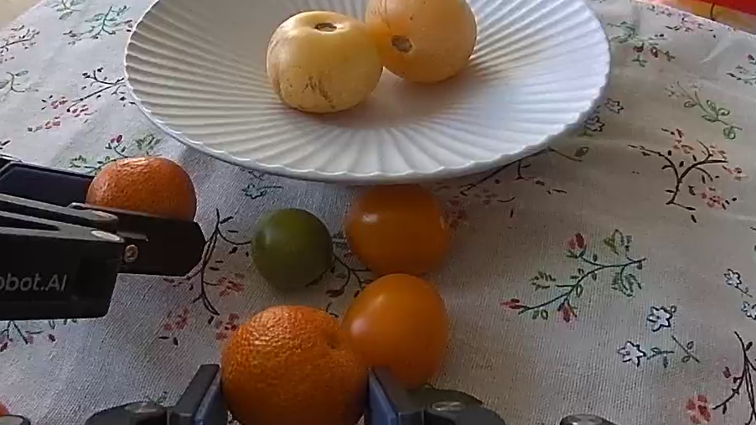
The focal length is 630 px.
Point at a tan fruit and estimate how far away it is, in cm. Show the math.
Position in the image: (324, 66)
Edges: (266, 62), (380, 62)
Apparent size = 380 − 266 = 114 px
Physical size ≈ 4.7 cm
Depth = focal length × physical size / apparent size = 630 × 4.7 / 114 = 26.0 cm
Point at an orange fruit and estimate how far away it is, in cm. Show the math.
Position in the image: (292, 376)
Edges: (235, 416), (351, 344)
Apparent size = √((351 − 235)² + (416 − 344)²) = 137 px
Physical size ≈ 2.9 cm
Depth = focal length × physical size / apparent size = 630 × 2.9 / 137 = 13.3 cm
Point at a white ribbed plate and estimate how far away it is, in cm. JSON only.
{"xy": [534, 77], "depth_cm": 24.1}
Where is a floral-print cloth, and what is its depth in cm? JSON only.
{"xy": [734, 270], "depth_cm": 19.0}
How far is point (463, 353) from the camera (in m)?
0.187
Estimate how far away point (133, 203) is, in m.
0.193
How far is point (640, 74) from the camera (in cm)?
26.8
